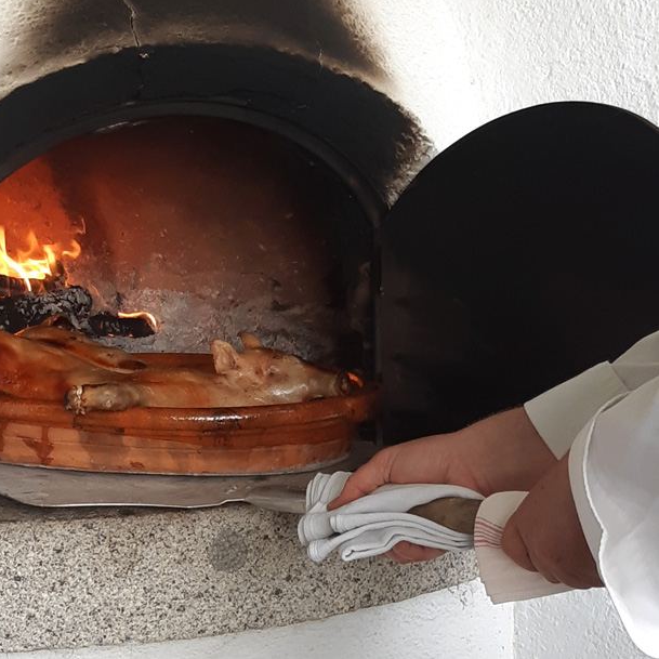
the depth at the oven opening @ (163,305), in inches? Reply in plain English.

The oven opening @ (163,305) appears at a camera distance of 87.3 in.

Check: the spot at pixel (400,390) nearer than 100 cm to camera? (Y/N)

N

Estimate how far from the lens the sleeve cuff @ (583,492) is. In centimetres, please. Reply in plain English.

Measured from the camera, the sleeve cuff @ (583,492) is 132.0 cm away.

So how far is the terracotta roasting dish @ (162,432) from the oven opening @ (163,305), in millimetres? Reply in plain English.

A string stretched from the terracotta roasting dish @ (162,432) to the oven opening @ (163,305) would measure 434 mm.

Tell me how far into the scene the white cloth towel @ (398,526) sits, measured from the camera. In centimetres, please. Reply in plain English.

The white cloth towel @ (398,526) appears at a camera distance of 157.6 cm.

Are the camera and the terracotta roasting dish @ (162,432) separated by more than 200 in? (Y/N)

N

